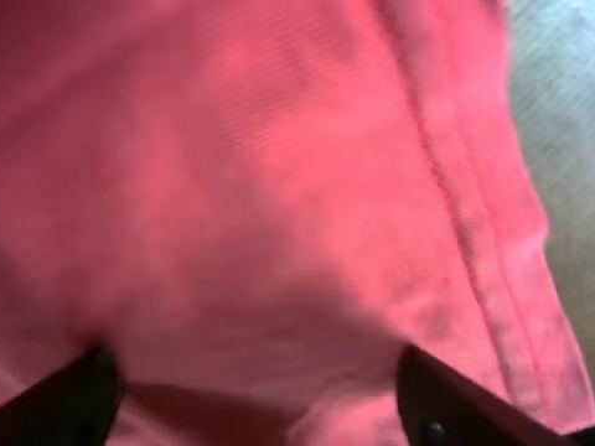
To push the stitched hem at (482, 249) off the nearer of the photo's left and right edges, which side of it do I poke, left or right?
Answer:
left
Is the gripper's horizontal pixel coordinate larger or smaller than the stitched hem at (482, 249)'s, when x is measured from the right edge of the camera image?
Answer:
larger
